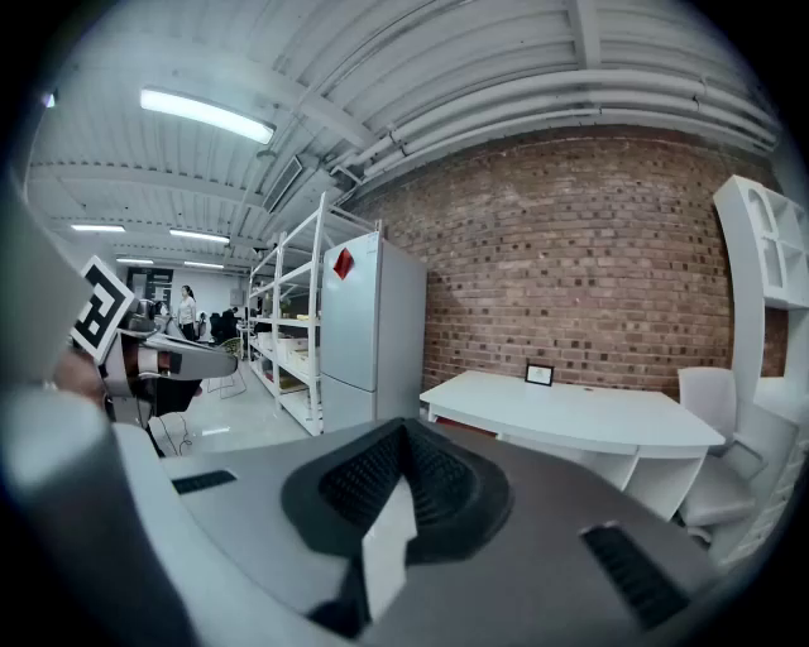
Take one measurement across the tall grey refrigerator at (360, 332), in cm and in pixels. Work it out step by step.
True size ≈ 68.7 cm
Opposite edges: (322, 331), (423, 334)
Apparent size = √((423 - 322)² + (334 - 331)²) = 101 px
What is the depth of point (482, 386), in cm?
94.2
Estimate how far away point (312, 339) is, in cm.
124.8
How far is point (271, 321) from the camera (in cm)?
197.6
